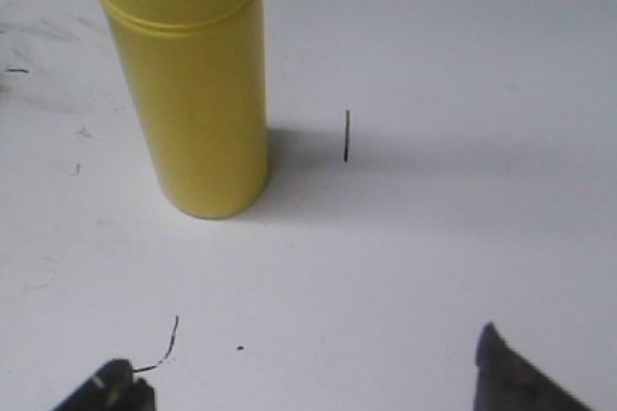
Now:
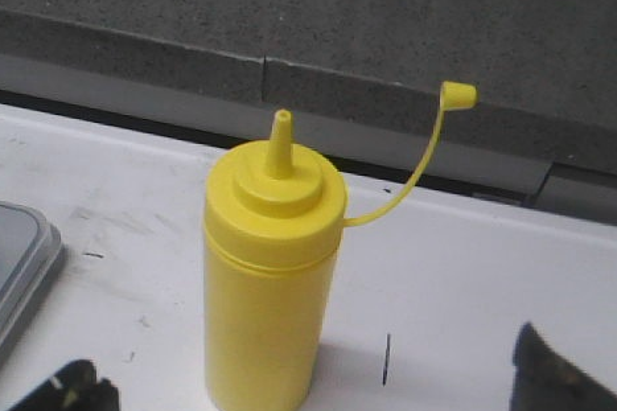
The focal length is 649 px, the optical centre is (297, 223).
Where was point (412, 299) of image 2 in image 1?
[370, 71]
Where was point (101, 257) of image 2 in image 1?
[26, 71]
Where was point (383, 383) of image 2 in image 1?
[345, 160]
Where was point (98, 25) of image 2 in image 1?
out of view
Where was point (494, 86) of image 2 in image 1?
out of view
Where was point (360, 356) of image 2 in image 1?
[318, 137]
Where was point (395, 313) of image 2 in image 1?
[353, 88]
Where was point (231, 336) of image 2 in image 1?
[164, 120]
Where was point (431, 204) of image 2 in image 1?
out of view
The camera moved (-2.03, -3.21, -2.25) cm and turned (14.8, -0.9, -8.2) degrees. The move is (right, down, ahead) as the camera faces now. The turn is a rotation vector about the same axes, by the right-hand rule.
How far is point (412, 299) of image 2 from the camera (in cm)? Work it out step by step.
Same point in image 1: (370, 71)
Lens distortion: small
Corrected for the turn = (370, 71) rotated by (-14.8, 0.9, 8.2) degrees = (387, 253)
Disparity in y = 253 - 299 = -46 px
Pixels from centre = 253 - 223 = 30 px
Depth = (focal length × move down - pixels from centre × move ahead) / disparity = (649 × (-3.21) - 30 × (-2.25)) / (-46) = (-2083.29 - (-67.5)) / (-46) = -2015.79 / (-46) = 43.8 cm
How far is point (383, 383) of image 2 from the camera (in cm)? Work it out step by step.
Same point in image 1: (345, 160)
Lens distortion: small
Corrected for the turn = (345, 160) rotated by (-14.8, 0.9, 8.2) degrees = (352, 337)
Disparity in y = 337 - 383 = -46 px
Pixels from centre = 337 - 223 = 114 px
Depth = (focal length × move down - pixels from centre × move ahead) / disparity = (649 × (-3.21) - 114 × (-2.25)) / (-46) = (-2083.29 - (-256.5)) / (-46) = -1826.79 / (-46) = 39.7 cm
